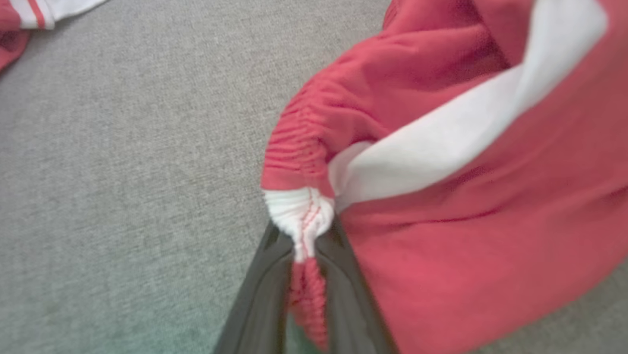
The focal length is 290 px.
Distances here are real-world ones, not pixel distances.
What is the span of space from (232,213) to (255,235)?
0.46 inches

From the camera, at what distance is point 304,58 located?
0.139 metres

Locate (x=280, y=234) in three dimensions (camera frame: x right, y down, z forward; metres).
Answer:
(-0.010, 0.016, 0.082)

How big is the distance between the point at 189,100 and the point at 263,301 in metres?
0.095

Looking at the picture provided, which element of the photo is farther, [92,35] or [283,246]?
[92,35]

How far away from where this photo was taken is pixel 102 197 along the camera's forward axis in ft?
0.326

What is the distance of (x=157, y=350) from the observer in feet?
0.256

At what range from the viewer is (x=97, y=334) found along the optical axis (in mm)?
79

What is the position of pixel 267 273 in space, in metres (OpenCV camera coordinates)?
(-0.012, 0.024, 0.071)

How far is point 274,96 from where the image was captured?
4.95 inches

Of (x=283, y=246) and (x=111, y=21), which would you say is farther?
(x=111, y=21)

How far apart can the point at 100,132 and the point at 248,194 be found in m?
0.069

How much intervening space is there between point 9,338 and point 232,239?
7.0 centimetres

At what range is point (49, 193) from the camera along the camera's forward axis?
99 mm

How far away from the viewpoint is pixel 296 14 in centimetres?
15.8

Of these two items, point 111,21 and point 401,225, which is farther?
point 111,21

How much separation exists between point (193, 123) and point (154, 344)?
0.079 metres

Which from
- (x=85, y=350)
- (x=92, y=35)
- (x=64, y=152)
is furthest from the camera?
(x=92, y=35)

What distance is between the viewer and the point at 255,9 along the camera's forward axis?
0.527 ft

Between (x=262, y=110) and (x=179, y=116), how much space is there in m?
0.034

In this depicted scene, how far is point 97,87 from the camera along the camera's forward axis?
0.416ft

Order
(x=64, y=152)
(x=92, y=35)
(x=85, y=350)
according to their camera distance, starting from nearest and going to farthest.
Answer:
(x=85, y=350) → (x=64, y=152) → (x=92, y=35)

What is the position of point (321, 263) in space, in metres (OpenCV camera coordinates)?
(0.002, 0.023, 0.076)
